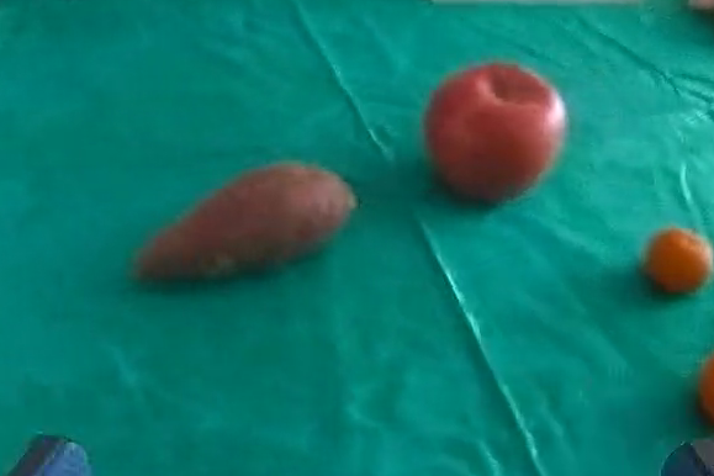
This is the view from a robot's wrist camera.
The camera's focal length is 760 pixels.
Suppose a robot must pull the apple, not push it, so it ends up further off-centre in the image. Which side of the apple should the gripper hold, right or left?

Right.

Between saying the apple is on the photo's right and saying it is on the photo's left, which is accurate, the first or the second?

The first.

